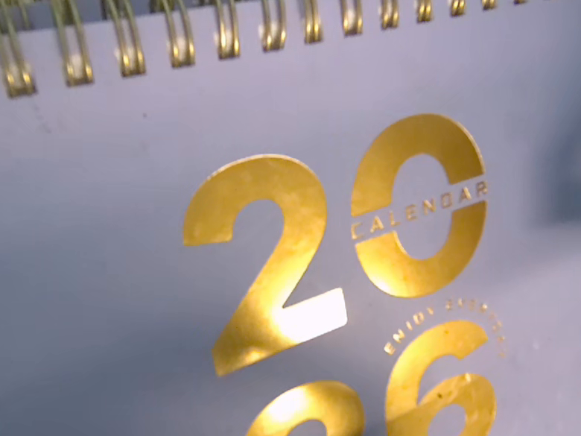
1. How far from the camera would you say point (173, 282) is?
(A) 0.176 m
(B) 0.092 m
(B)
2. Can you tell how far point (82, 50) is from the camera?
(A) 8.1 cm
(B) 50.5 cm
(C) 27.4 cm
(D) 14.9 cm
(A)
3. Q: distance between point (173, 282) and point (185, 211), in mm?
13 mm.
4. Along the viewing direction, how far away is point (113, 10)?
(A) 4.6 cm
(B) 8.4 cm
(B)
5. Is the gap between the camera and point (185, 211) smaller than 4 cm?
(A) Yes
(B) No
(B)
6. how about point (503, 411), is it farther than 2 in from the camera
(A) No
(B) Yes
(B)
